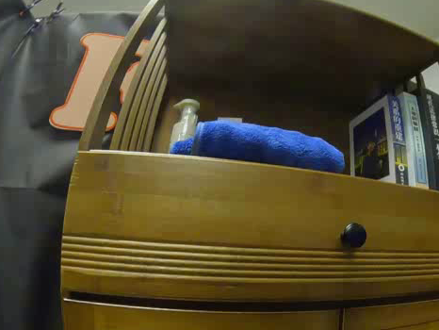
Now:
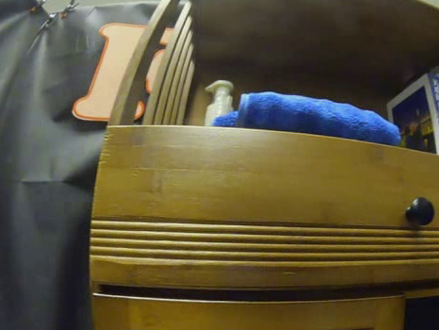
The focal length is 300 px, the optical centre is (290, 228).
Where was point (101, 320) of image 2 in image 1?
[69, 322]
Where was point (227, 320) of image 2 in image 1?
[177, 326]
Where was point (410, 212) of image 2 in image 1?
[344, 236]
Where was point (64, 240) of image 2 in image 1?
[37, 245]
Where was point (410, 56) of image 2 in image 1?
[374, 76]
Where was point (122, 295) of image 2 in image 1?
[88, 301]
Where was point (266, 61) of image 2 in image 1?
[235, 78]
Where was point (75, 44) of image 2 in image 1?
[57, 52]
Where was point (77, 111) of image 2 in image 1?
[54, 120]
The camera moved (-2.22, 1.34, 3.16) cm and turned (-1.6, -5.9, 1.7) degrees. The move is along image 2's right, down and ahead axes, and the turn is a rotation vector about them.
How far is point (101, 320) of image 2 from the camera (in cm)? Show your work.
Same point in image 1: (69, 322)
Lens distortion: too large to triangulate
Depth by eye ≈ 18.3 cm
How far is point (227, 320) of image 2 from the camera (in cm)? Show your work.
Same point in image 1: (177, 326)
Lens distortion: too large to triangulate
Depth by eye ≈ 20.8 cm
